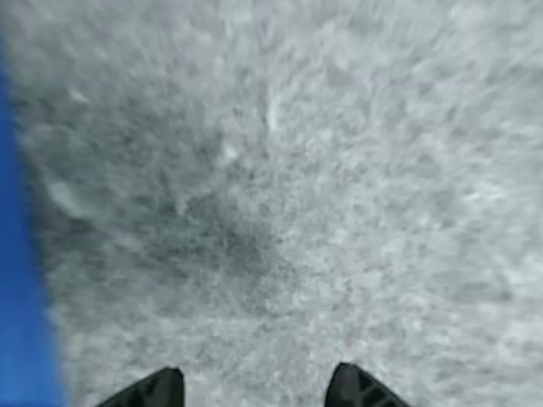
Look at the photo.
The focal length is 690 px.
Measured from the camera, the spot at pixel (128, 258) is 0.157 metres away.
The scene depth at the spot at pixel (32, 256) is 0.158 metres.
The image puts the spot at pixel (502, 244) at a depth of 0.152 metres.
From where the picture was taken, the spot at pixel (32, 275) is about 0.158 metres away.
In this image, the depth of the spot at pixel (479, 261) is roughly 0.152 metres.
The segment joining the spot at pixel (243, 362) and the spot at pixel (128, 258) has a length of 0.035 metres.
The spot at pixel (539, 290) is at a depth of 0.151 metres.
